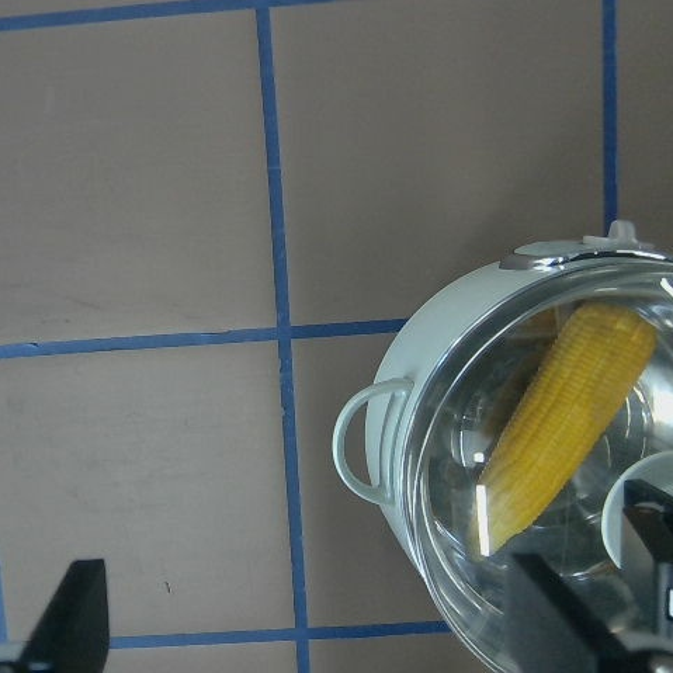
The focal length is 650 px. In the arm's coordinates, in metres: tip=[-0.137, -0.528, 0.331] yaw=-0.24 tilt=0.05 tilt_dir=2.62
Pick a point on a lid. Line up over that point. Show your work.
Lid: pixel (485, 503)
Where the gripper would land: (286, 373)
Gap right in the image ≈ 0.126 m
Gap up in the image ≈ -0.072 m
Image right, in the arm's axes = (cos(yaw), sin(yaw)) = (cos(-0.24), sin(-0.24)) = (0.971, -0.238)
Image up, in the arm's axes = (-sin(yaw), cos(yaw)) = (0.238, 0.971)
Move = gap right * image right + gap up * image up = 0.126 * (0.971, -0.238) + (-0.072) * (0.238, 0.971) = (0.105, -0.100) m
Goal = tip + move = (-0.137, -0.528) + (0.105, -0.100) = (-0.032, -0.628) m
Distance to move = sqrt(0.105^2 + (-0.100)^2) = 0.145 m
Already lined up (within 0.02 m)? 0.145 >= 0.02, so no
